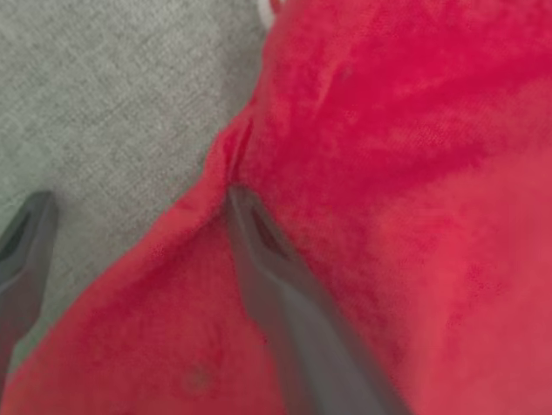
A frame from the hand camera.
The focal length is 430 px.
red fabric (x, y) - (444,131)
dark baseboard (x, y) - not found
